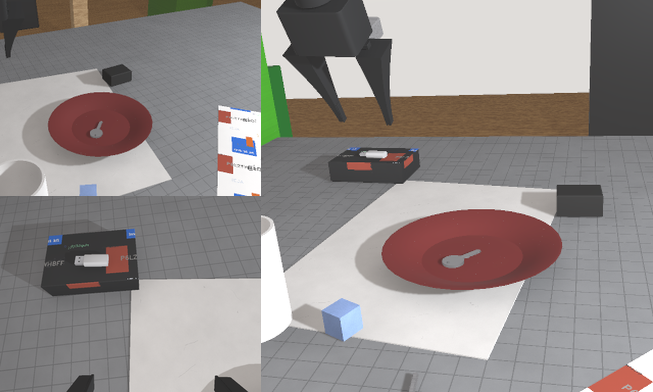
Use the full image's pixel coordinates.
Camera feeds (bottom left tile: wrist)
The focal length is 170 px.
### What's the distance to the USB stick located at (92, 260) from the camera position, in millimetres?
around 218 millimetres

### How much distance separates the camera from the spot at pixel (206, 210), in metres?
around 0.295 metres

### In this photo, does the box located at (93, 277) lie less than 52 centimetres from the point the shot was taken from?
yes

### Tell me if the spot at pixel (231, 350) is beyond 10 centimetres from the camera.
yes

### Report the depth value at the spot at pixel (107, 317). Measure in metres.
around 0.234 metres

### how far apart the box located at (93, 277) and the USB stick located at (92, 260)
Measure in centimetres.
around 2.2 centimetres

